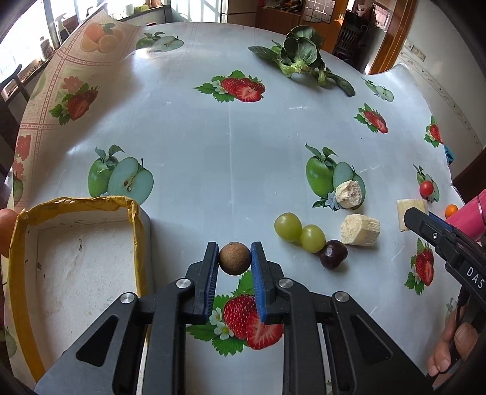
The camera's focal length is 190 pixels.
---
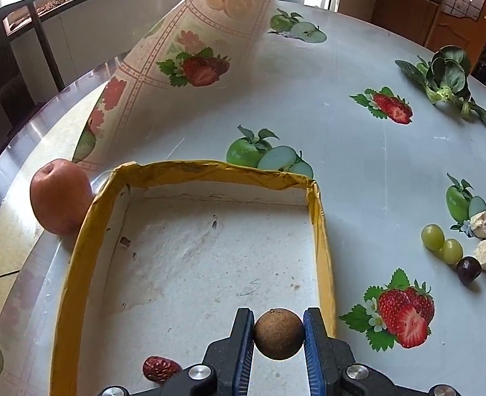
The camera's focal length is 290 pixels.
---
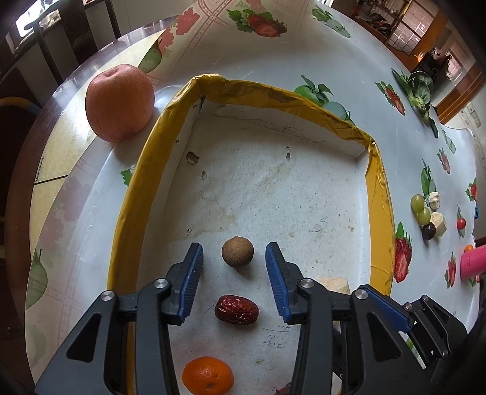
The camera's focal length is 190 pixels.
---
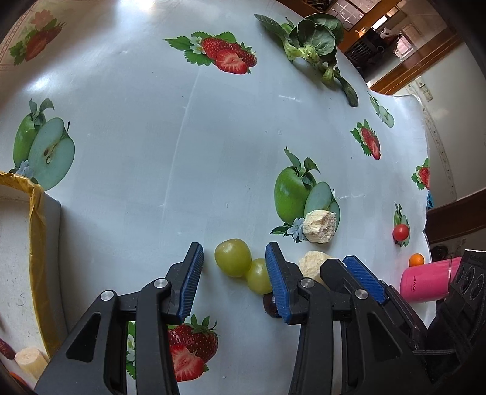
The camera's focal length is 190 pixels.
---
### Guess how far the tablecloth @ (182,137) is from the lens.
Approximately 5.0 in.

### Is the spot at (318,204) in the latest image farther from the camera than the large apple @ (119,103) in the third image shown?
Yes.

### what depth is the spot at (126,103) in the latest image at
Approximately 4.4 in.

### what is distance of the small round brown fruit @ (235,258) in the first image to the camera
Approximately 4.2 in.

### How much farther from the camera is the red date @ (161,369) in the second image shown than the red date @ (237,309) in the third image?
2.5 in.

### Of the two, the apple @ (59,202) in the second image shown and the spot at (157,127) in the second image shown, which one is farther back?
The spot at (157,127) in the second image shown.

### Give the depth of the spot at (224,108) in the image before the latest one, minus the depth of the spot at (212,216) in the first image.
-0.9 in.

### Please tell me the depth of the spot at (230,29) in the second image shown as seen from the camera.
Approximately 15.0 in.

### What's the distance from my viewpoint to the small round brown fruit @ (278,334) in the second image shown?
Approximately 4.0 in.

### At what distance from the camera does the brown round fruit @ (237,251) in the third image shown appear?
Approximately 4.5 in.

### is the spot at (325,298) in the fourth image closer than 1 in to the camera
No.

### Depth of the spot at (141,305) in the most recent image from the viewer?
Approximately 2.4 in.

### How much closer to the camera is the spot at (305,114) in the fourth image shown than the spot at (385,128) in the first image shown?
2.7 in.

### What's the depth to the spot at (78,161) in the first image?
Approximately 6.9 in.

